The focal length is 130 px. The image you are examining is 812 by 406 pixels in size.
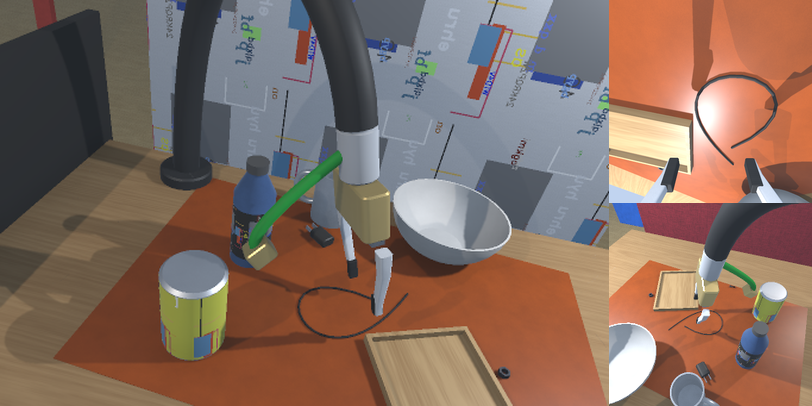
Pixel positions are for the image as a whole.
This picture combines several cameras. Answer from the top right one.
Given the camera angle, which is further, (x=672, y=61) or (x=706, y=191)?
(x=706, y=191)

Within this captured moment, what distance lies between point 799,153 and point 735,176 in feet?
0.42

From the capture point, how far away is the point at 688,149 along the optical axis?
0.641 feet

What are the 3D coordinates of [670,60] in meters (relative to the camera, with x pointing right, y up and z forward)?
(-0.038, 0.039, 0.125)

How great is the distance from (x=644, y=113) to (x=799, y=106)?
18.4 cm

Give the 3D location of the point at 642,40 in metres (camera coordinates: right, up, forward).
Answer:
(-0.061, 0.055, 0.118)

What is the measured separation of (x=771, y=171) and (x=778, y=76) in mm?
174

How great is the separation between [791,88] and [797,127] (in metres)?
0.06

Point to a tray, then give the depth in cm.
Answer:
[637, 134], 21.4 cm

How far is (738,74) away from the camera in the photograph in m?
0.12

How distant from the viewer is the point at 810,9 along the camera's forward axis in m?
0.08

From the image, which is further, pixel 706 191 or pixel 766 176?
pixel 706 191

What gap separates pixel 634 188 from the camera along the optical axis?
0.45 meters

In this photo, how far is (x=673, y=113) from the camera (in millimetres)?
171

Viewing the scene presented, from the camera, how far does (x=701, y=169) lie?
25.8 centimetres

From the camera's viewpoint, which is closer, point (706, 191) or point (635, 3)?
point (635, 3)

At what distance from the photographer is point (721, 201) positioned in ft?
1.19

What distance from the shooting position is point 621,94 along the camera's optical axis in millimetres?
167
